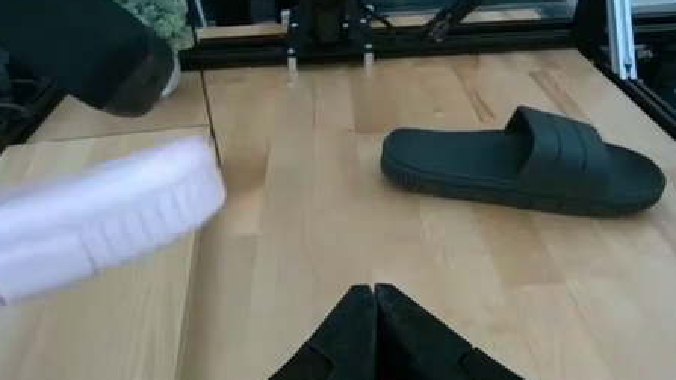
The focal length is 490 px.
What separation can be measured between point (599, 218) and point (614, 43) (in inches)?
13.80

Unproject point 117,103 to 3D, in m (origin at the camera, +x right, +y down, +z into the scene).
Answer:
(-0.061, -0.023, 0.134)

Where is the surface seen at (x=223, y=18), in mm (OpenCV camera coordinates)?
(-238, -351, 1025)

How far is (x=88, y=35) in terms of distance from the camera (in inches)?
4.99

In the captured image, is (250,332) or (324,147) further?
(324,147)

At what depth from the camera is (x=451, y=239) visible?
0.41 m

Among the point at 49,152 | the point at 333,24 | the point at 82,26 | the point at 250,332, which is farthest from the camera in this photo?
the point at 333,24

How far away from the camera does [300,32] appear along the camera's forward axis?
0.72 meters

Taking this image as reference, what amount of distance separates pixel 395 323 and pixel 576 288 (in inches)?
12.89

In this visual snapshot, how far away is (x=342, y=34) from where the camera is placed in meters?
0.71

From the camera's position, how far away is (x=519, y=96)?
0.61 meters

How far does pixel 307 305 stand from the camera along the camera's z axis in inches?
14.00

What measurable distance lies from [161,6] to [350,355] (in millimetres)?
593

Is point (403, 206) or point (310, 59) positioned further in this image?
point (310, 59)

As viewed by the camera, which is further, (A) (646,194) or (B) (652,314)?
(A) (646,194)

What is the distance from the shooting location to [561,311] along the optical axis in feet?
1.12

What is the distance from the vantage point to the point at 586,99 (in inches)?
23.54

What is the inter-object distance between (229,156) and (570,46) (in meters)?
0.52

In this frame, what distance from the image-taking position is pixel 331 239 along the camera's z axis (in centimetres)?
41.0

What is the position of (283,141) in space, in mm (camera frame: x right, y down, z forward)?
(-60, -53, 544)

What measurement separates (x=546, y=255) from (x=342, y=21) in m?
0.46

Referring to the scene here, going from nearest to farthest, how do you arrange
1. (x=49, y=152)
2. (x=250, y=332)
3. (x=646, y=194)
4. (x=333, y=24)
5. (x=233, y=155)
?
(x=250, y=332), (x=646, y=194), (x=49, y=152), (x=233, y=155), (x=333, y=24)

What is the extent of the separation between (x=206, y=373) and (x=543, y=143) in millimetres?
313
